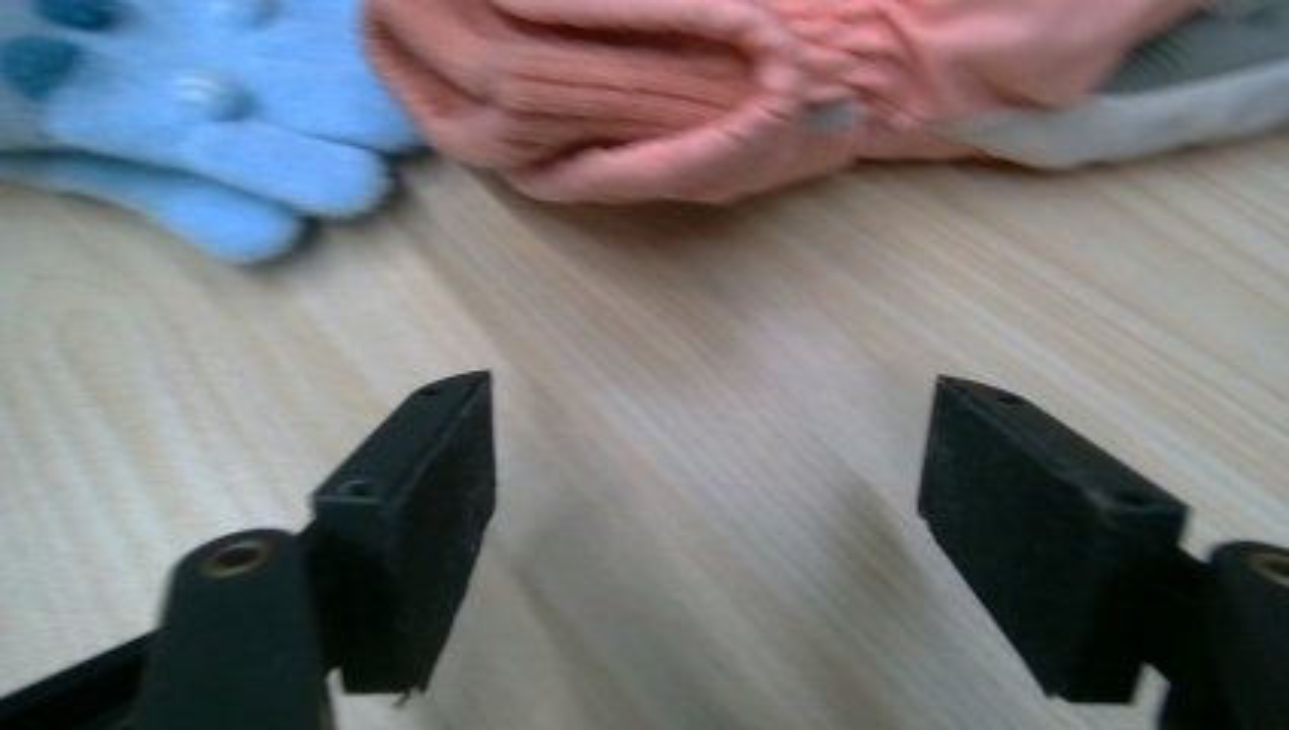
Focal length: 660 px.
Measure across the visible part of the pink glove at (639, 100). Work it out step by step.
Physical size ≈ 12.2 cm
Endpoints: (402, 100), (1077, 100)
Size in pixels = 1077 - 402 = 675 px
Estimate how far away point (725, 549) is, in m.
0.111
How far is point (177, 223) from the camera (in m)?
0.130
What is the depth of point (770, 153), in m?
0.104
